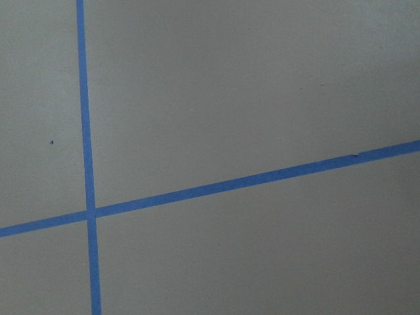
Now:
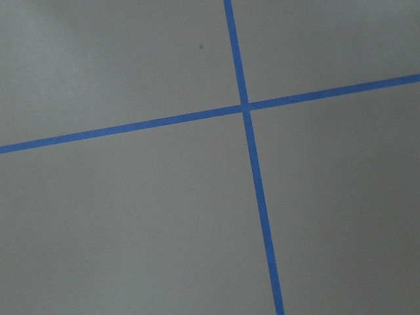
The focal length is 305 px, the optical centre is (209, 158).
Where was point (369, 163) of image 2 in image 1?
[238, 288]
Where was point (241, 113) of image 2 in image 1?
[86, 221]
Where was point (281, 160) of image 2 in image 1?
[130, 283]
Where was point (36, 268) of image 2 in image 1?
out of view
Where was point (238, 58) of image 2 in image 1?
[90, 153]
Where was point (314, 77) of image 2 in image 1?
[171, 174]
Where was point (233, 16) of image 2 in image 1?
[89, 106]
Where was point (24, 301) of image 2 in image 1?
out of view
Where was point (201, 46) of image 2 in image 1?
[53, 142]
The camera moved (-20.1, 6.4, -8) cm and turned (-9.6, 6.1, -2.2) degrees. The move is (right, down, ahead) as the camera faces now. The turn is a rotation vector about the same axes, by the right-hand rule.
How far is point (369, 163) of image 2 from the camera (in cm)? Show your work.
Match in image 1: (238, 288)
Lens distortion: small
With the camera's turn undone = (238, 288) rotated by (9.6, -6.1, 2.2) degrees = (201, 231)
Shift in x = 201 − 369 = -168 px
Pixels from centre = 201 − 209 = -8 px
Depth = (focal length × move right − pixels from centre × move ahead) / shift = (305 × (-20.1) − (-8) × (-8)) / (-168) = (-6130.5 − 64) / (-168) = -6194.5 / (-168) = 36.9 cm
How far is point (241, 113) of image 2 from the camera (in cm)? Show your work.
Match in image 1: (86, 221)
Lens distortion: small
With the camera's turn undone = (86, 221) rotated by (9.6, -6.1, 2.2) degrees = (48, 165)
Shift in x = 48 − 241 = -193 px
Pixels from centre = 48 − 209 = -161 px
Depth = (focal length × move right − pixels from centre × move ahead) / shift = (305 × (-20.1) − (-161) × (-8)) / (-193) = (-6130.5 − 1288) / (-193) = -7418.5 / (-193) = 38.4 cm
